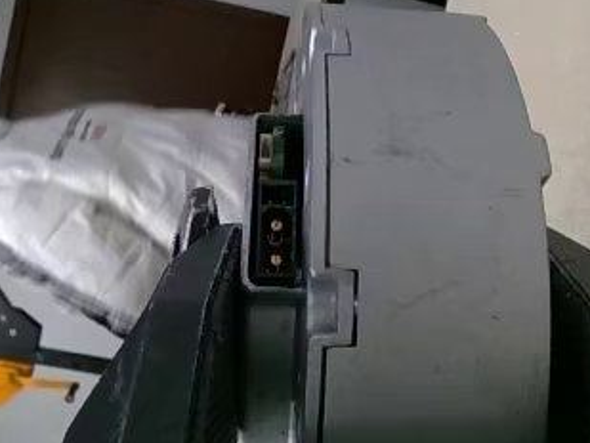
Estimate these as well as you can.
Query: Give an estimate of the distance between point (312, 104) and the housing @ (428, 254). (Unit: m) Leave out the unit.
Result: 0.022
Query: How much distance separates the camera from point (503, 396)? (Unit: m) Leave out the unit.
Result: 0.075
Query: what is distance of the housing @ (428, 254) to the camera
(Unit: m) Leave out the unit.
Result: 0.076
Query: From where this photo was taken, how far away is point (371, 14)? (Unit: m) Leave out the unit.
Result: 0.096
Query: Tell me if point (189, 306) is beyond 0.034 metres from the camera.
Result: Yes.
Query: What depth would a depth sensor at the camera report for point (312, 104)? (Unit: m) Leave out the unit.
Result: 0.084
